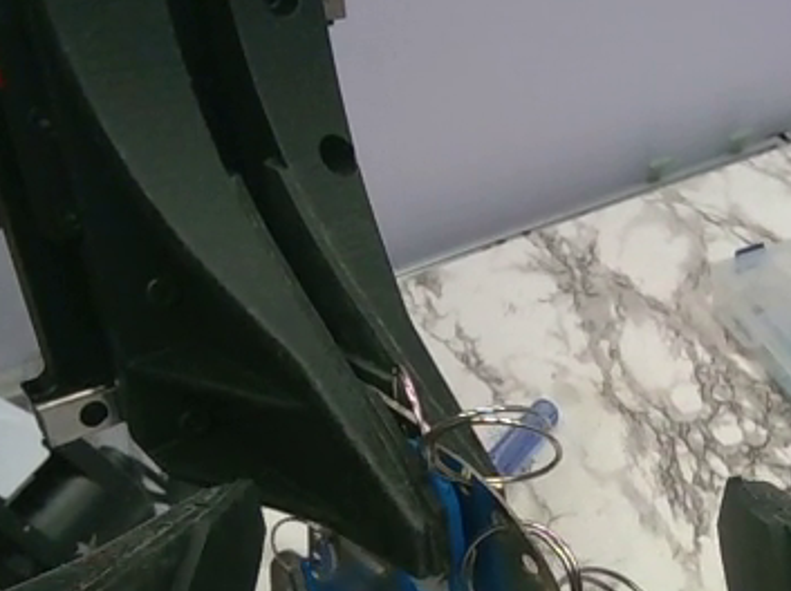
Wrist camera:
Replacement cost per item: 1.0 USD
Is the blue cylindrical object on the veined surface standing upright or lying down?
The blue cylindrical object is lying down.
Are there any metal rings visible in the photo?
Yes, there are.
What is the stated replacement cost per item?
1.0 USD
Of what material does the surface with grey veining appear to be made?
Marble or a marble-effect material
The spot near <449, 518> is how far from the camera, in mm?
155 mm
